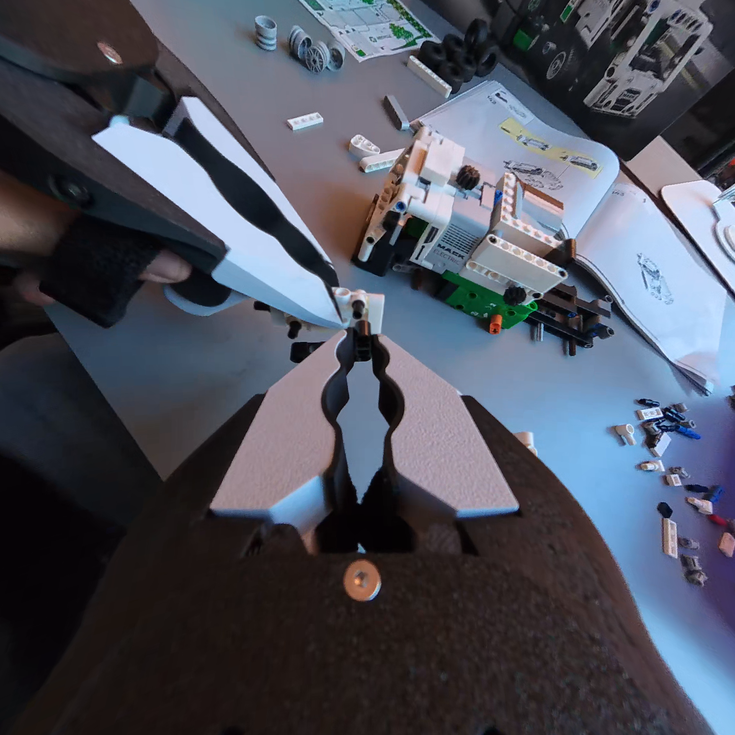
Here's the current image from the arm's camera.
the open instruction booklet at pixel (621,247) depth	306 mm
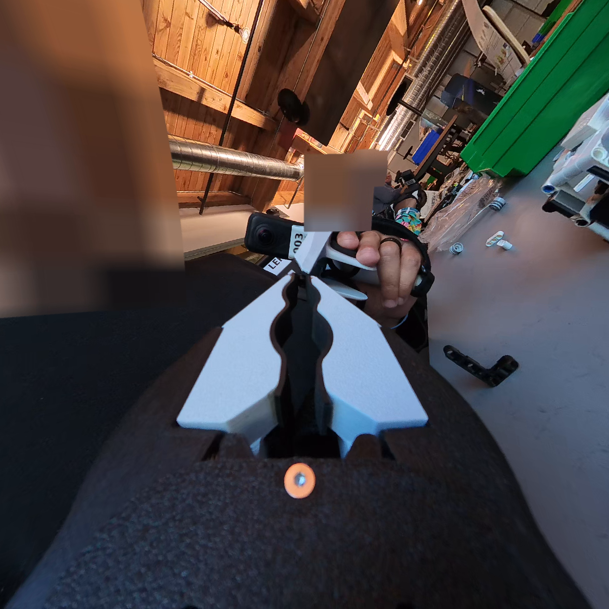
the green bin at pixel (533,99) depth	372 mm
